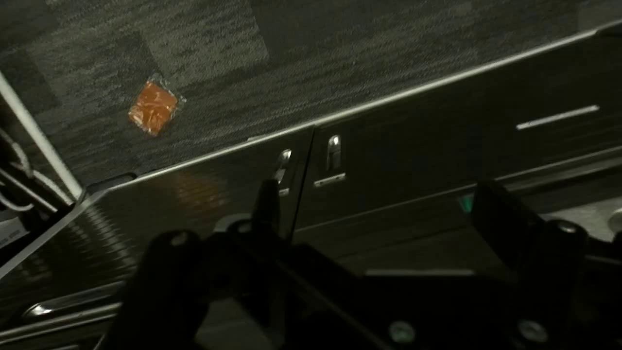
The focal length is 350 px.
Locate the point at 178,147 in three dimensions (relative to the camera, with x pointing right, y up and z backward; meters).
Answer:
(-0.422, 0.075, -1.105)

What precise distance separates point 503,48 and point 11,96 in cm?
140.9

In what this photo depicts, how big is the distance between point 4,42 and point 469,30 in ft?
4.159

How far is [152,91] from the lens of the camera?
3.381ft

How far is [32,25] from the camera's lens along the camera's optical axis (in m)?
0.967

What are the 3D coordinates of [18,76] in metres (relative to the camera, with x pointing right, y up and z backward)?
(-0.864, 0.276, -1.035)

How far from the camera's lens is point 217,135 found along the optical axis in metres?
1.080

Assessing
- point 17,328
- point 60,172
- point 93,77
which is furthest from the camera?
point 60,172

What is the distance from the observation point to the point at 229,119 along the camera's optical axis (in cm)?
105.5

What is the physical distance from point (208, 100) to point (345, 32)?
432 mm

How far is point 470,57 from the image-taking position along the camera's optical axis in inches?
36.81

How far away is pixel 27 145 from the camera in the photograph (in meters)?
1.150

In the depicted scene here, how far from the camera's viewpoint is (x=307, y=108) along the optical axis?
1.027 m

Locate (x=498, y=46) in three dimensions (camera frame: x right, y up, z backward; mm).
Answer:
(477, 322, -918)

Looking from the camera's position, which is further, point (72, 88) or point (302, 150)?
point (72, 88)

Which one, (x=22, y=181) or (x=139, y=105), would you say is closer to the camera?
(x=139, y=105)

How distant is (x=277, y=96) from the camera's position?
101.5 cm

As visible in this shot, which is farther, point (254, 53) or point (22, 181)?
point (22, 181)

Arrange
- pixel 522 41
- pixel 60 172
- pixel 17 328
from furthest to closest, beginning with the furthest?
pixel 60 172, pixel 522 41, pixel 17 328

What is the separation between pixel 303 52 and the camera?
3.142ft

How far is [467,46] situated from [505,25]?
10.0cm

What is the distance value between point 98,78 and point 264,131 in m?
0.496

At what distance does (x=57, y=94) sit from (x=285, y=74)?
688mm
